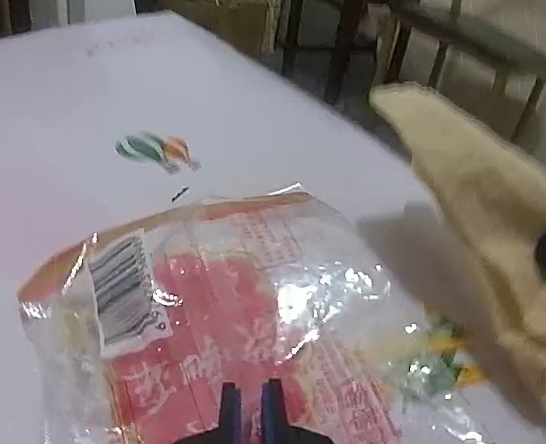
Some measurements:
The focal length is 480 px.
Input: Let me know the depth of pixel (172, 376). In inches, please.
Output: 6.0 in
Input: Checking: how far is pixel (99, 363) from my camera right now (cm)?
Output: 15.1 cm
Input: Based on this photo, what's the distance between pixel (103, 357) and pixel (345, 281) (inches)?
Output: 4.2 in
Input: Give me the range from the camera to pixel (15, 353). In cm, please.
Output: 15.3 cm
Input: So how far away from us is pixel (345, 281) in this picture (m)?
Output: 0.205 m
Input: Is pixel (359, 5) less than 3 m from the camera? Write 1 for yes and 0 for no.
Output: 1
